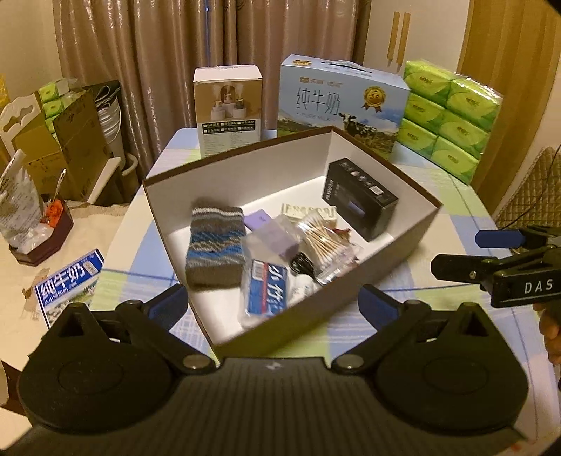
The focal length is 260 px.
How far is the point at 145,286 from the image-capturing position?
0.337 meters

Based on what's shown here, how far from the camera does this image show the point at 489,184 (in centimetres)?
74.5

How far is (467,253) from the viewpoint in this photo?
0.398 meters

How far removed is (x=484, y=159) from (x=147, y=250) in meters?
1.022

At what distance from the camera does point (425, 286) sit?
1.160 feet

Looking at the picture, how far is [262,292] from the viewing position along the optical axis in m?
0.299

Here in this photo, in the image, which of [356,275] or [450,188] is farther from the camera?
[450,188]

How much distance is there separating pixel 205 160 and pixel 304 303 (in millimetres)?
242

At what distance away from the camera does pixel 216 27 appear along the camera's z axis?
39.75 inches

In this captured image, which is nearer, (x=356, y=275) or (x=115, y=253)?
(x=356, y=275)

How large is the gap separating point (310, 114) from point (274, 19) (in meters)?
0.934

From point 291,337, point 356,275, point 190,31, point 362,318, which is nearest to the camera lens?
point 356,275

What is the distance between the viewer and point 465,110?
0.450m

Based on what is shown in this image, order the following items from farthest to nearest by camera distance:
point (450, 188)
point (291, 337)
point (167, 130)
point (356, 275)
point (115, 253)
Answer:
point (167, 130)
point (450, 188)
point (115, 253)
point (291, 337)
point (356, 275)

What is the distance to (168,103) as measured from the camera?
4.454ft

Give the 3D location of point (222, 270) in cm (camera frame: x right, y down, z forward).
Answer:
(-6.8, 6.3, 33.7)

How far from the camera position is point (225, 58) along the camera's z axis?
45.78 inches

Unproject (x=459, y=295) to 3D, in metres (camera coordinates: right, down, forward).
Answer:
(0.305, 0.120, 0.338)

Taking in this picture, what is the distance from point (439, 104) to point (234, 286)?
2.021ft

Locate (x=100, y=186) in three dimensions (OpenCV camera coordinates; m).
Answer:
(-0.793, -0.169, 1.003)

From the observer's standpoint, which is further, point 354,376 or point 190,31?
point 190,31

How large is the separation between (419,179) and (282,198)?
0.346 metres

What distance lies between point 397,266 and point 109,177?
4.040 feet
